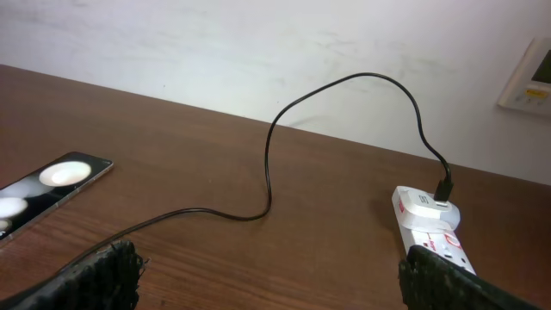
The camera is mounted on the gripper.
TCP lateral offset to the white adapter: right: 0.188 meters
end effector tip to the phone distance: 0.358 meters
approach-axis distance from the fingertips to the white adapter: 0.203 meters
